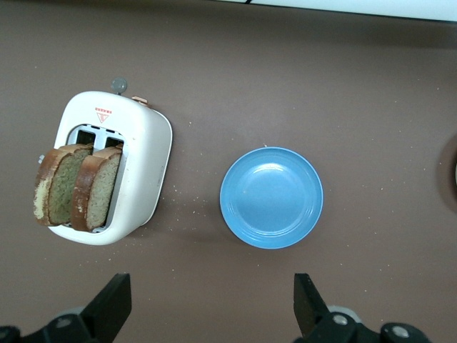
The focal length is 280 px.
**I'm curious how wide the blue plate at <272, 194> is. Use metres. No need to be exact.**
0.20 m.

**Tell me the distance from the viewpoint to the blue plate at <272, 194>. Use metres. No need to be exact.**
0.54 m.

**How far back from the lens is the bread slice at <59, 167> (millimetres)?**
331 mm.

